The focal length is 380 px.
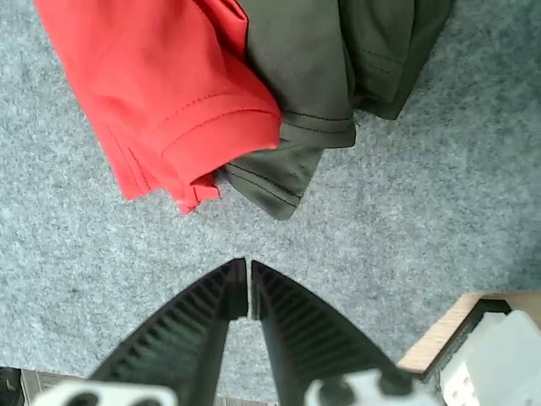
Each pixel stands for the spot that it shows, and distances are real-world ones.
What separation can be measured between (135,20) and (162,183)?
0.342 ft

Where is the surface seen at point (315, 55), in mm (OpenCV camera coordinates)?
(19, -60, 155)

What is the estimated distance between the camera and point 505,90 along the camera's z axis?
188 millimetres

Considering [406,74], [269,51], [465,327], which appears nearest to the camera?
[269,51]

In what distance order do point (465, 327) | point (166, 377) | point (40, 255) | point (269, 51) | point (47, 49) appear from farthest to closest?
1. point (40, 255)
2. point (47, 49)
3. point (465, 327)
4. point (269, 51)
5. point (166, 377)

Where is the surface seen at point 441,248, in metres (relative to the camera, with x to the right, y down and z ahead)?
(0.095, 0.024, 0.211)

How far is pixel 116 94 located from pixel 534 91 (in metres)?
0.195

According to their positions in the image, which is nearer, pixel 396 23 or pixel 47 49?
pixel 396 23

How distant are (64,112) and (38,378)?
1381 mm

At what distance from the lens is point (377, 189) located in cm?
21.5

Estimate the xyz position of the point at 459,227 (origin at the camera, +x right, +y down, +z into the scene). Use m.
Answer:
(0.103, 0.013, 0.207)

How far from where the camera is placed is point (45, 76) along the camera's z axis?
254 millimetres

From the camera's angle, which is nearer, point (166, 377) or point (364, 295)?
point (166, 377)

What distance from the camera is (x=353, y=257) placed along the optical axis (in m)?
0.227

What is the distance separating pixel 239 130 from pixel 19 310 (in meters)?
0.271

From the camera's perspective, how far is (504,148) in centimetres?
19.4

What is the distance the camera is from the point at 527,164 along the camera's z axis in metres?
0.193

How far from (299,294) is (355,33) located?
11.5cm

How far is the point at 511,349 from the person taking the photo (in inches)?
7.03

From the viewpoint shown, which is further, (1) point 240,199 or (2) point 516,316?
(1) point 240,199

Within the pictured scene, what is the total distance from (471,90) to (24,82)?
0.276 m

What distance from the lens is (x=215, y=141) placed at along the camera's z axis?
15.5 centimetres

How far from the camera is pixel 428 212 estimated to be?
0.209m
